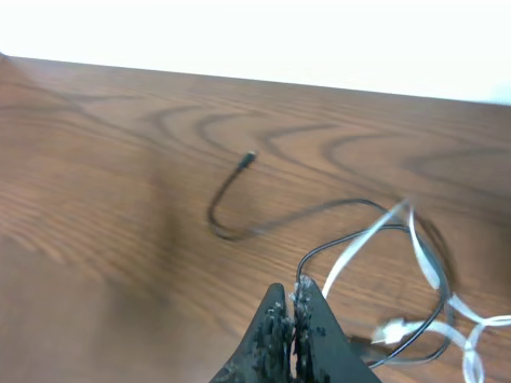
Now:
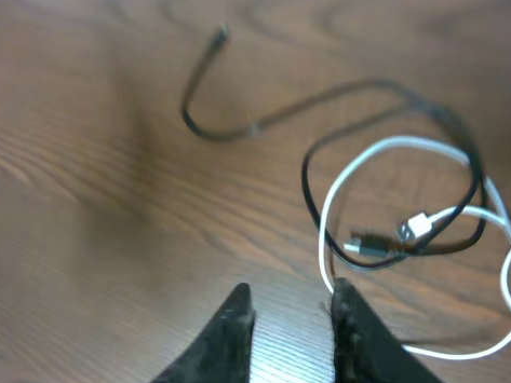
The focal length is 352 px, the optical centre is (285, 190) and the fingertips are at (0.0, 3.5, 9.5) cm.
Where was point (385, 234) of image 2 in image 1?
[372, 330]
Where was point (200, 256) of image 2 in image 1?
[211, 339]
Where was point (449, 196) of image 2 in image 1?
[424, 301]
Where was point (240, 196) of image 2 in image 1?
[251, 288]
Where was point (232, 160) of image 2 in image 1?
[245, 256]
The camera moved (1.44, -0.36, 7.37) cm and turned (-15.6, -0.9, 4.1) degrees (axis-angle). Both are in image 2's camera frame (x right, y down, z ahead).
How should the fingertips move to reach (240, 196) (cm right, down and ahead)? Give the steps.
In image 1: (251, 288)
Lens distortion: small
With the camera's turn undone = (251, 288) rotated by (15.6, 0.9, -4.1) degrees = (261, 192)
Parallax in x = 261 - 240 = 21 px
Pixels from centre = 261 - 285 = -24 px
Depth = (focal length × move right - pixels from centre × move ahead) / parallax = (352 × 1.44 - (-24) × 7.37) / 21 = (506.88 - (-176.88)) / 21 = 683.76 / 21 = 32.6 cm
Right of the camera = (x - centre x) × depth / focal length = (240 - 285) × 32.6 / 352 = -4.2 cm
Down from the camera = (y - centre y) × depth / focal length = (196 - 190) × 32.6 / 352 = 0.6 cm
From the fingertips = (right, down, depth) - fingertips = (-4.2, 0.6, 32.6) - (0.0, 3.5, 9.5) = (-4.2, -2.9, 23.1) cm
Between the fingers? no
